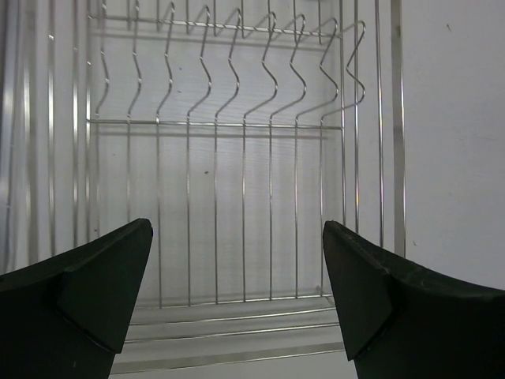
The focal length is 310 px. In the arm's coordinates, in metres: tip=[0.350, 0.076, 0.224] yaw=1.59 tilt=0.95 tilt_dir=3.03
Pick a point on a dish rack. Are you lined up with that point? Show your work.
Dish rack: pixel (209, 118)
Spot straight below the gripper: (210, 216)
Gap right in the picture ≈ -0.002 m
Gap up in the picture ≈ 0.112 m
Picture right, in the arm's axes = (cos(yaw), sin(yaw)) = (cos(1.59), sin(1.59)) = (-0.019, 1.000)
Picture up, in the arm's axes = (-sin(yaw), cos(yaw)) = (-1.000, -0.019)
Move = gap right × picture right + gap up × picture up = -0.002 × (-0.019, 1.000) + 0.112 × (-1.000, -0.019) = (-0.112, -0.004) m
Goal = tip + move = (0.350, 0.076) + (-0.112, -0.004) = (0.238, 0.072) m
Distance to move = √((-0.112)² + (-0.004)²) = 0.112 m
Lined up (within 0.02 m)? 0.112 ≥ 0.02, so no
